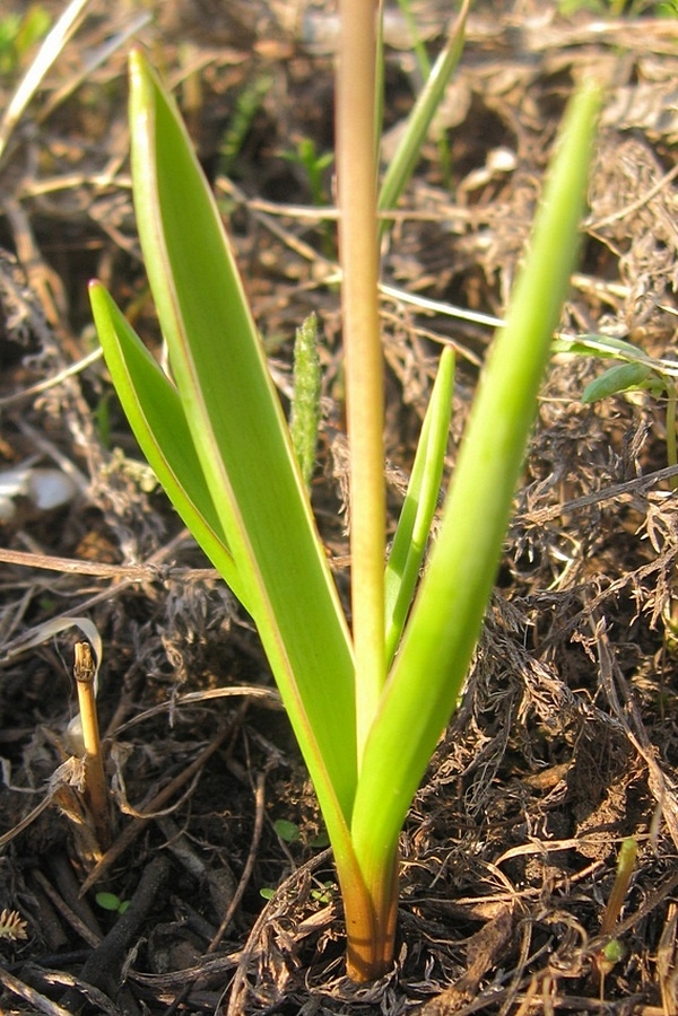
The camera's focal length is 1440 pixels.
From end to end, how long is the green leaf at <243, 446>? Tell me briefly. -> It comes to about 104 mm.
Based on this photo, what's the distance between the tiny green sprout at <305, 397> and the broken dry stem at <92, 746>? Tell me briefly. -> Roughly 64 mm in a straight line.
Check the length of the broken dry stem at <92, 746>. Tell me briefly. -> Roughly 30 mm at its longest.
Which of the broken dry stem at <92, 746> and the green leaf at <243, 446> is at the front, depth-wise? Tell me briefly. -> the green leaf
